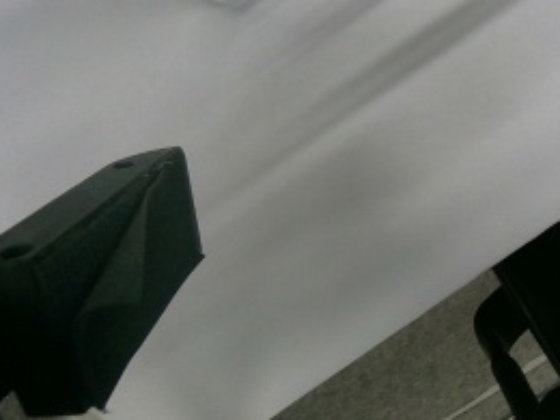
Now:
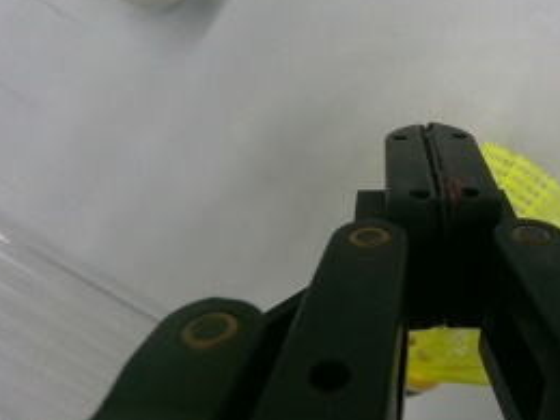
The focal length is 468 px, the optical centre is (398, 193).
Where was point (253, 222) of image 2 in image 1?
out of view
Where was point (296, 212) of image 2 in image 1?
out of view
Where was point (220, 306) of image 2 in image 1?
on the gripper
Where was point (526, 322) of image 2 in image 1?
on the gripper
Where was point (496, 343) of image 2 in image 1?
on the gripper
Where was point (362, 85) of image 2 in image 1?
out of view
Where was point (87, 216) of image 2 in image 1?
out of view
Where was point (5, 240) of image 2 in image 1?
out of view
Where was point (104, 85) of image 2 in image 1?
out of view
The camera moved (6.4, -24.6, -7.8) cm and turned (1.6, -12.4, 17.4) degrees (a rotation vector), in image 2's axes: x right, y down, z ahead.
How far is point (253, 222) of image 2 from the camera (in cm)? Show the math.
Same point in image 1: out of view, so can't triangulate
Depth by eye ≈ 16.1 cm
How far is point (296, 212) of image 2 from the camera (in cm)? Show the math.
Same point in image 1: out of view, so can't triangulate
Depth by eye ≈ 16.1 cm
